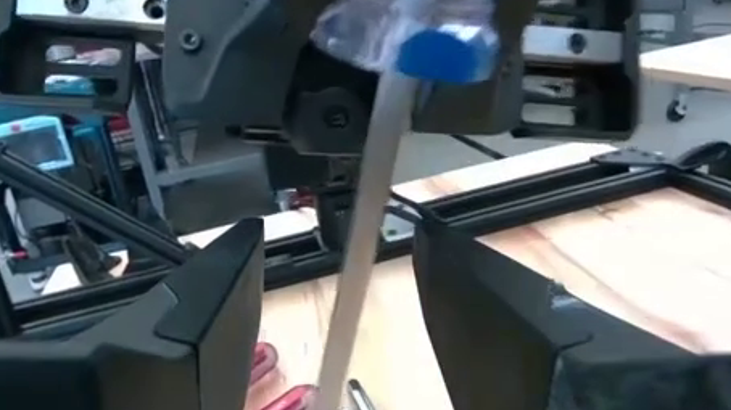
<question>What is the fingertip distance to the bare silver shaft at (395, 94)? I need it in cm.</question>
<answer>Around 3.2 centimetres</answer>
